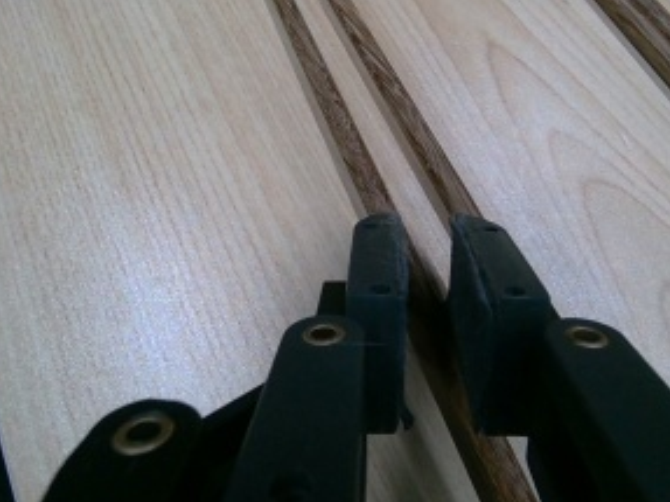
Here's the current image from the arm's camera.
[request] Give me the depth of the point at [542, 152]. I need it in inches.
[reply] It's about 4.8 inches away.
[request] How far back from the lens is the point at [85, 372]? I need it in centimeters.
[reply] Depth: 11.1 centimeters.
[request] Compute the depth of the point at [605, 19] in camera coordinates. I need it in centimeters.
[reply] Looks like 13.4 centimeters.
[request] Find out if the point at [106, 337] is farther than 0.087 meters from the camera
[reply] yes
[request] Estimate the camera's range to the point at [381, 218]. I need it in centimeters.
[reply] Roughly 9.5 centimeters from the viewpoint.
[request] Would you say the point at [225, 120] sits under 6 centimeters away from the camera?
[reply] no
